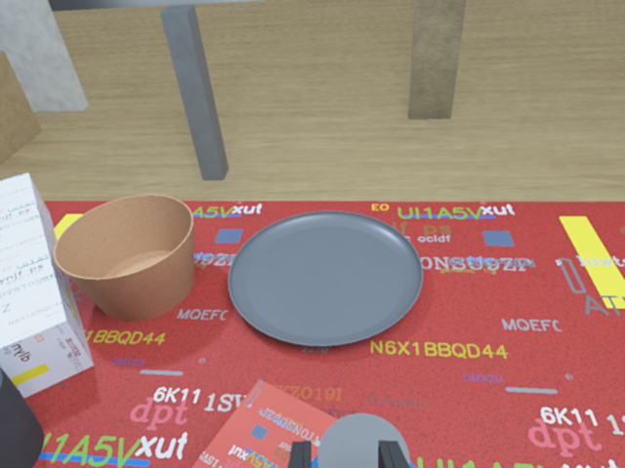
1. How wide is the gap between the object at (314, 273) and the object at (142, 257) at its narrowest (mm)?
33
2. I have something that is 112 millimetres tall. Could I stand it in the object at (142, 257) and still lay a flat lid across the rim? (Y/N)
N
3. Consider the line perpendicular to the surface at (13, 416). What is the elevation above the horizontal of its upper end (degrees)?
2
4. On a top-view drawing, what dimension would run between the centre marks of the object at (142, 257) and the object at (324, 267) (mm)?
168
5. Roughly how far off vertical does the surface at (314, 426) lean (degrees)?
90
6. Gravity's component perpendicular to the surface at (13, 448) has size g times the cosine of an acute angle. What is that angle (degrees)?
87
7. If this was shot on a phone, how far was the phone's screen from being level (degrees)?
51
